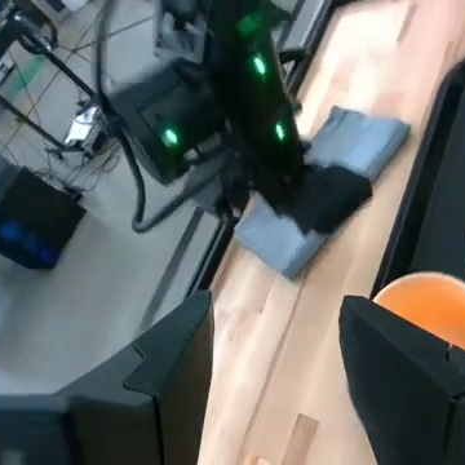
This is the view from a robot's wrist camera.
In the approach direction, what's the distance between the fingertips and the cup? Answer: 0.190 m
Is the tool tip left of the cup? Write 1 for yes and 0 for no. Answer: 1
